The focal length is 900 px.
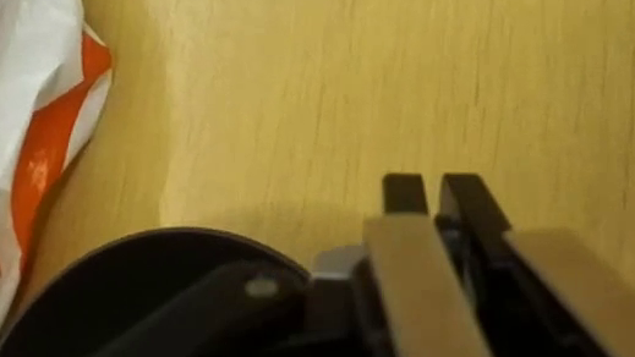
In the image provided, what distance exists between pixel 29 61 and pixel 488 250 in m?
0.31

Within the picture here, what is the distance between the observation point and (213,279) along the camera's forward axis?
4.66 inches

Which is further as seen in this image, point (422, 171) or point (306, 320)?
point (422, 171)

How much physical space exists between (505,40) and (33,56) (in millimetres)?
205

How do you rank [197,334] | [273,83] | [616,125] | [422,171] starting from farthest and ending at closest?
[273,83], [422,171], [616,125], [197,334]

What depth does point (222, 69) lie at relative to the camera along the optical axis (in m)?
0.40

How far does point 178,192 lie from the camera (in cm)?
39.2

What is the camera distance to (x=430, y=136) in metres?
0.35

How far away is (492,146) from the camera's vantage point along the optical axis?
340mm

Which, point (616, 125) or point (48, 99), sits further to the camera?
point (48, 99)

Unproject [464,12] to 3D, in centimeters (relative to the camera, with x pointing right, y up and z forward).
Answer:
(5.8, 6.6, 35.7)

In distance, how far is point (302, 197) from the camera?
36.6cm

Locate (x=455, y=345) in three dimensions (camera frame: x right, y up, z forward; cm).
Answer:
(1.5, -1.8, 9.8)

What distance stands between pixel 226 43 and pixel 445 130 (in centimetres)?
11.2

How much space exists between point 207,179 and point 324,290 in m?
0.27

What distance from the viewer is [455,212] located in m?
0.15

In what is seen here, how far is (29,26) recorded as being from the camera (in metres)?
0.40

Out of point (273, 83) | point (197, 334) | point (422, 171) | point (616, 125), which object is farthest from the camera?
point (273, 83)

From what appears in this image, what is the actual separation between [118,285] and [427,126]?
13.3 centimetres

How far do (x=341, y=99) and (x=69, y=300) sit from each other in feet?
0.44

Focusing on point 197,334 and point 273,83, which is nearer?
point 197,334

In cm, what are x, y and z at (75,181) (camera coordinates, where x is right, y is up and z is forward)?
(-11.4, -0.1, 41.8)

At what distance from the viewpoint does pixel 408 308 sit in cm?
10.6
